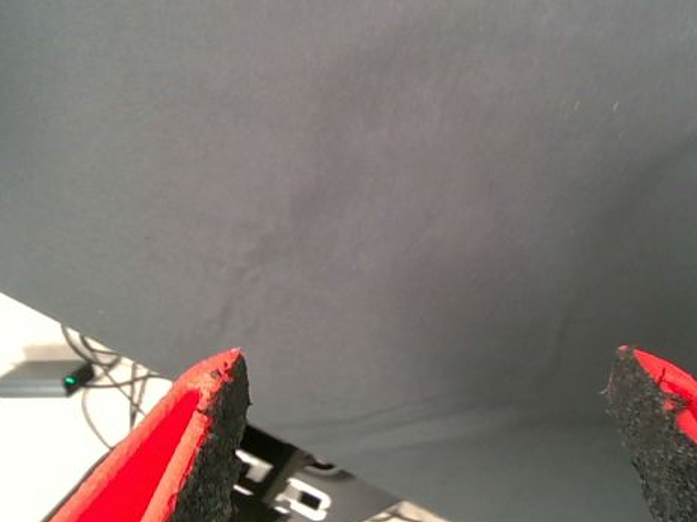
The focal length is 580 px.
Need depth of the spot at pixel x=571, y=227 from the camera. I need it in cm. 19.2 cm
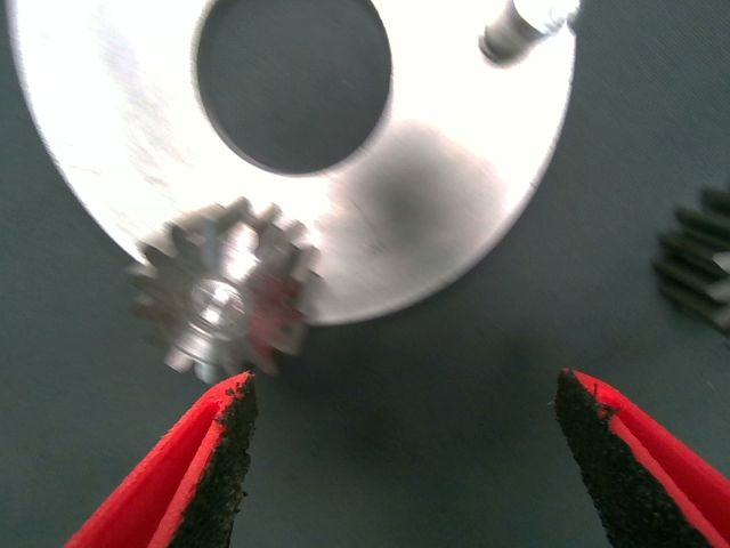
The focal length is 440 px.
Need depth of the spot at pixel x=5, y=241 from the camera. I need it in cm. 13.1 cm
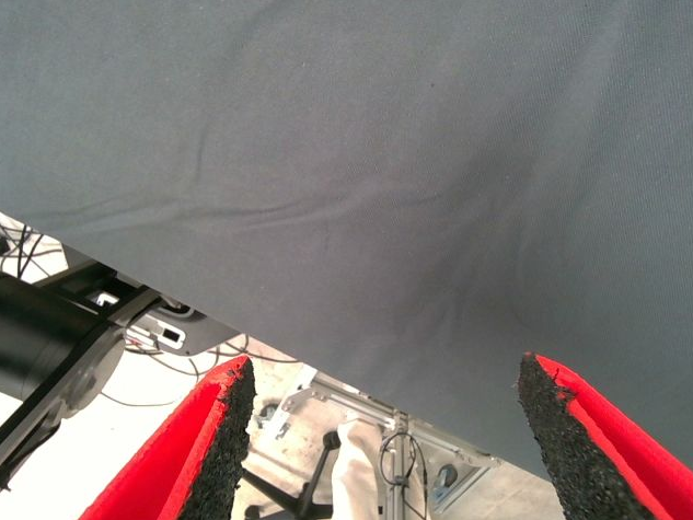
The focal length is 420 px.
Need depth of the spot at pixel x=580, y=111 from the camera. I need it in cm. 19.4 cm
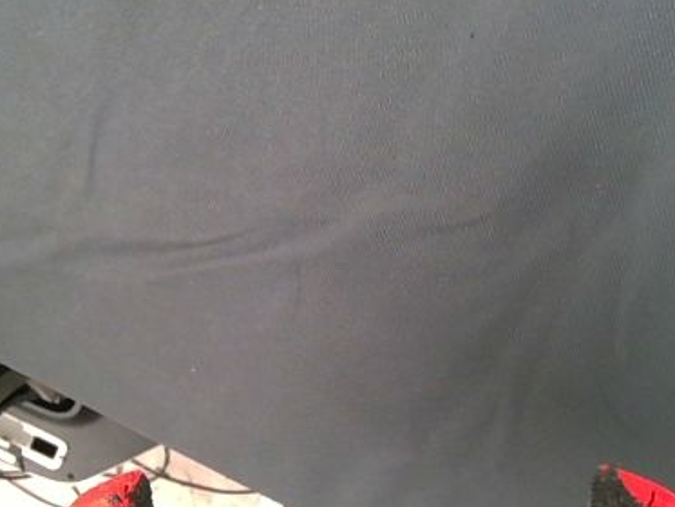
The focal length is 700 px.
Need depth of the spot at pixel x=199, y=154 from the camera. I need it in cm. 22.1 cm
